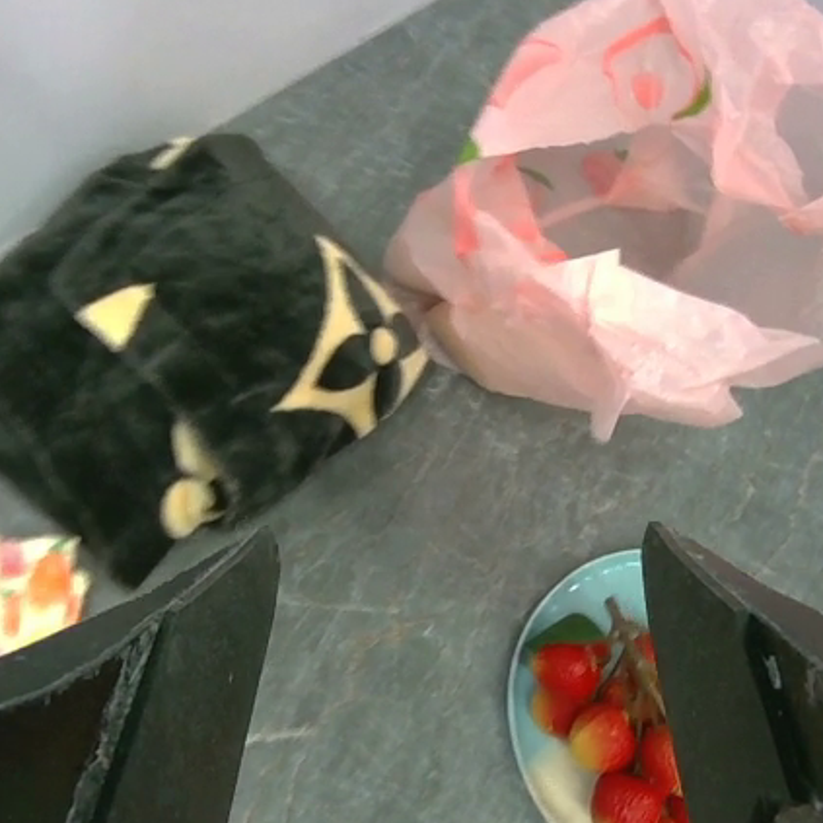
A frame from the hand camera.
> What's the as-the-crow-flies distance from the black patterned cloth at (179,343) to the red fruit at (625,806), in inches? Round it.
15 in
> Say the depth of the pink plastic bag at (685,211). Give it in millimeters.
656 mm
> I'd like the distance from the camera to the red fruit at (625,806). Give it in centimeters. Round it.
41 cm
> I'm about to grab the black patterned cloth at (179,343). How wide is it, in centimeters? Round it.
27 cm
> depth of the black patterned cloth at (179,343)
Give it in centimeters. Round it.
47 cm
